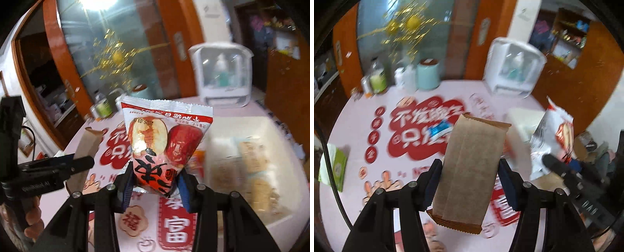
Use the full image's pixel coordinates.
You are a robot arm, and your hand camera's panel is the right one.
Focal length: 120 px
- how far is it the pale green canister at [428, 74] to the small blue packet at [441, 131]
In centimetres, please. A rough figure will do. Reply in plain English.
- The actual distance between the pale green canister at [428, 74] and the small blue packet at [441, 131] is close to 28cm.
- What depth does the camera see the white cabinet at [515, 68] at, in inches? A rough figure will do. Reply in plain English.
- The white cabinet at [515, 68] sits 19in from the camera.
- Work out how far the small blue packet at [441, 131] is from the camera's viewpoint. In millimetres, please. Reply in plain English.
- The small blue packet at [441, 131] has a depth from the camera of 368mm.
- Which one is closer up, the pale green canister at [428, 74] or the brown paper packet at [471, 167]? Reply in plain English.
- Between the pale green canister at [428, 74] and the brown paper packet at [471, 167], the one more in the foreground is the brown paper packet.
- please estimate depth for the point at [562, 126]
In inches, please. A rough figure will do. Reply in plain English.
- Measured from the camera, the point at [562, 126] is 5in away.
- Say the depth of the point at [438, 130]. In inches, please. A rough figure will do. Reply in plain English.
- In camera coordinates, the point at [438, 130] has a depth of 14in.
